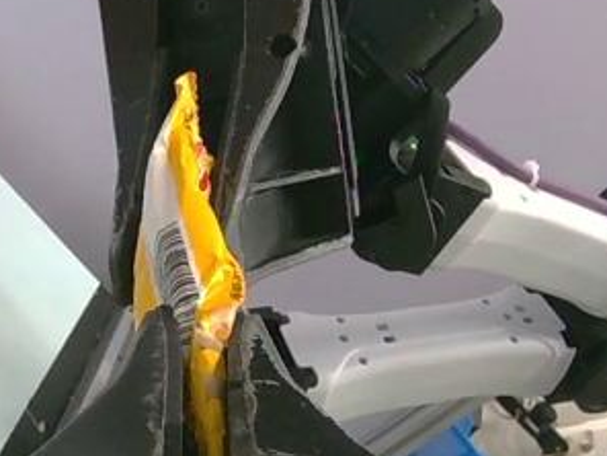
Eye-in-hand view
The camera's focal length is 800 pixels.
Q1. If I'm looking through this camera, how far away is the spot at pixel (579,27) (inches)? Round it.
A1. It's 29 in away.

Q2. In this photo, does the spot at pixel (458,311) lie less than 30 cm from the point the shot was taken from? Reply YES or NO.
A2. NO.

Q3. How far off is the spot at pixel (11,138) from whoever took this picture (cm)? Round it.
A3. That's 75 cm.

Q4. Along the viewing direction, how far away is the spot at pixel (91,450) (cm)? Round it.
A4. It's roughly 8 cm from the lens.

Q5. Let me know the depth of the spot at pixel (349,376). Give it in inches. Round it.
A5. 19 in or so.

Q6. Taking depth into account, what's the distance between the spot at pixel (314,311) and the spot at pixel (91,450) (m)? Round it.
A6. 0.74 m or so.

